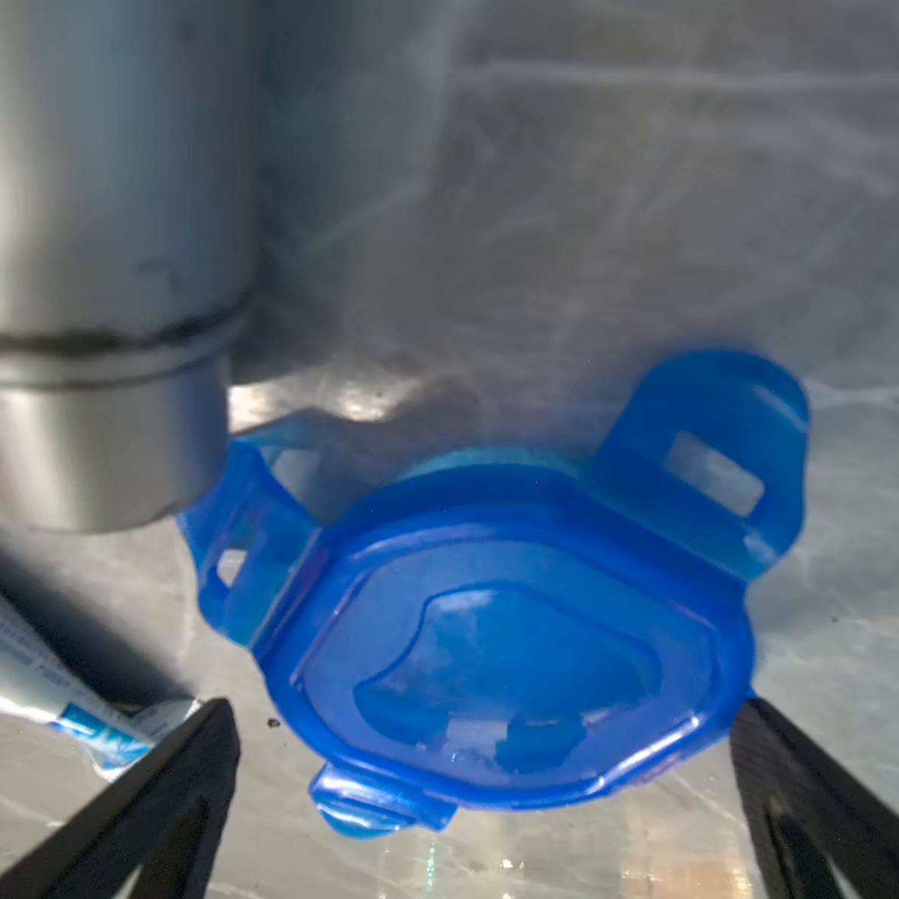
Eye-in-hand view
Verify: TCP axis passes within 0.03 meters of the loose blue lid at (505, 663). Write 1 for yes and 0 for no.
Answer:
1
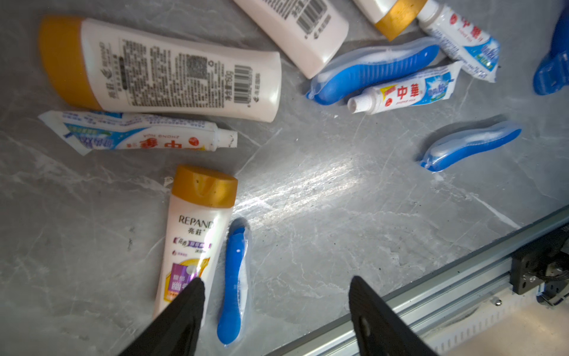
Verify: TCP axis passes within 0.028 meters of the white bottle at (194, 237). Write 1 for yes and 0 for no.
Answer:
0
